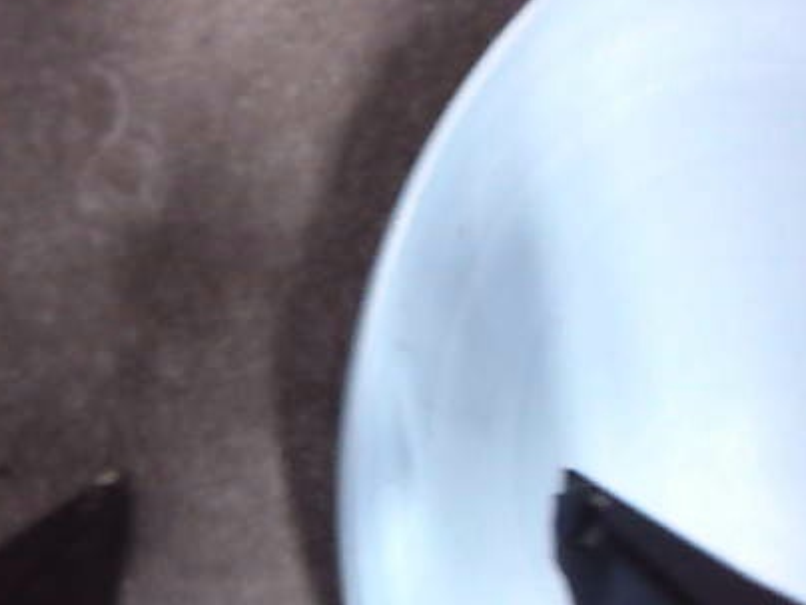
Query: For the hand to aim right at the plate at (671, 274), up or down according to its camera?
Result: Move the hand up.
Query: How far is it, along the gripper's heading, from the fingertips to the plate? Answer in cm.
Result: 6.1 centimetres forward.
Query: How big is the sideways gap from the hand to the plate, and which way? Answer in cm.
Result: Looks like 6.2 centimetres to the right.
